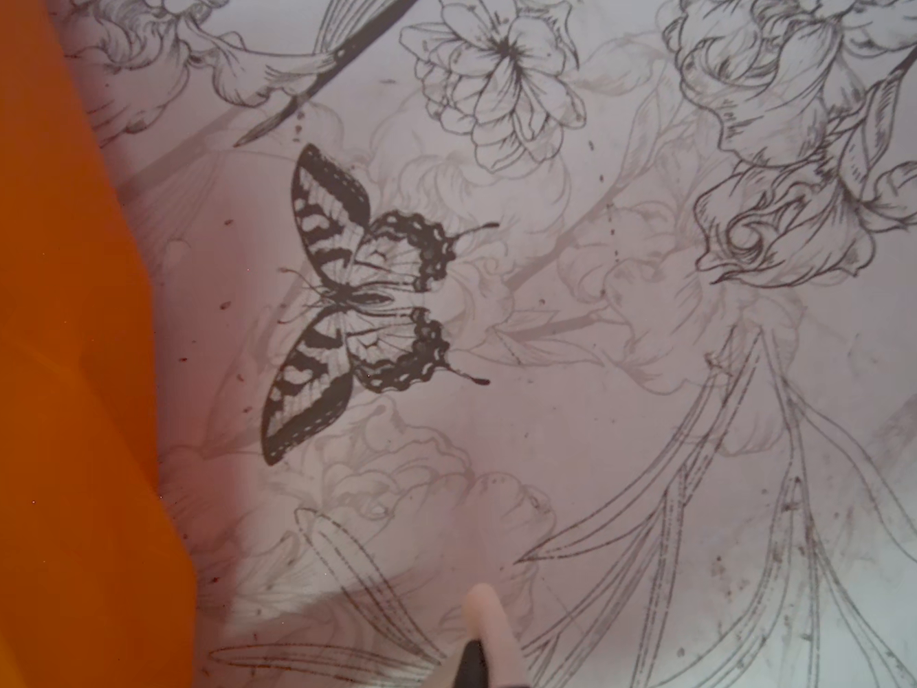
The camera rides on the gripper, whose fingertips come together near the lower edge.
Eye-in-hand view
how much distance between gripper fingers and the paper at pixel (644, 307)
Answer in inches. Close to 3.9 inches.
